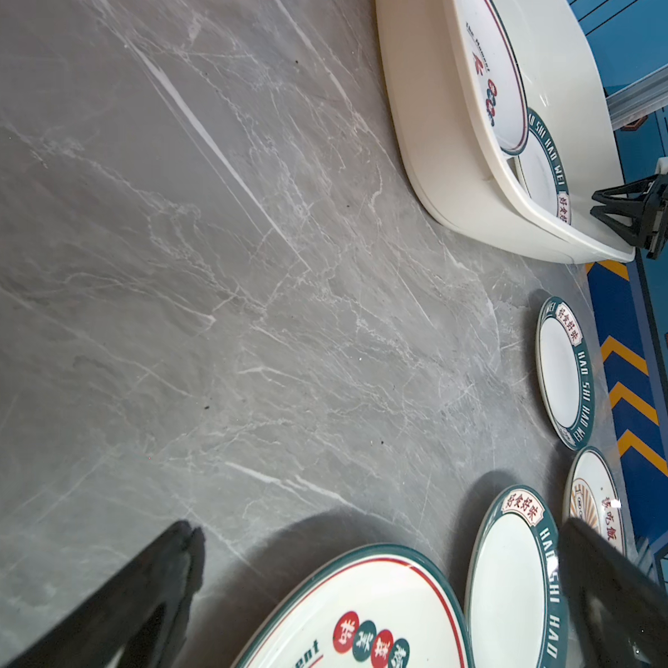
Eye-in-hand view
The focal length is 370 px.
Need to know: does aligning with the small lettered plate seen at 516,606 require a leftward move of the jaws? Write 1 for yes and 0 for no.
0
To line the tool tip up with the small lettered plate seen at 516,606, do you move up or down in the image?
down
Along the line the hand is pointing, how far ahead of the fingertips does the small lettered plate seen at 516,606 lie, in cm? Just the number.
13.4
